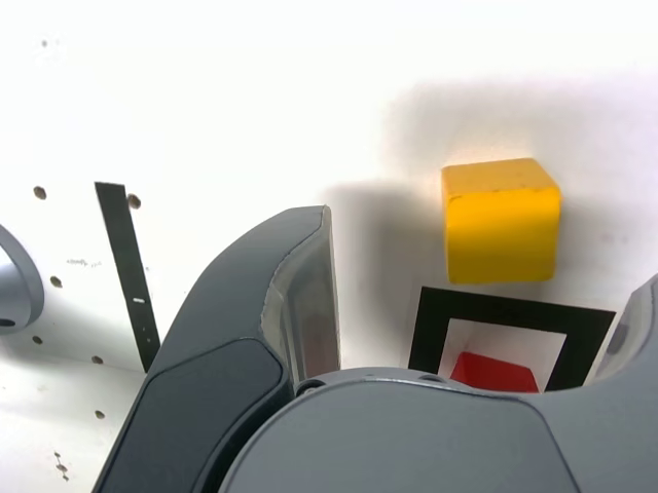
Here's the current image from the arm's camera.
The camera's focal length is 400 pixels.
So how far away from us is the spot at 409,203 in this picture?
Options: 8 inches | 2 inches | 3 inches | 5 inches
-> 8 inches
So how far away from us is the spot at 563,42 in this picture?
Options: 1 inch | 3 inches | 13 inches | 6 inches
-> 6 inches
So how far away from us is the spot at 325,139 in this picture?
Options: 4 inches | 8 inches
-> 8 inches
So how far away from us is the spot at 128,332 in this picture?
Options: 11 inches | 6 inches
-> 11 inches
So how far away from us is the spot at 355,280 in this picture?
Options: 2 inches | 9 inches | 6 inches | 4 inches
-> 9 inches
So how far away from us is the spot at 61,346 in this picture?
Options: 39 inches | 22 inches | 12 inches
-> 12 inches
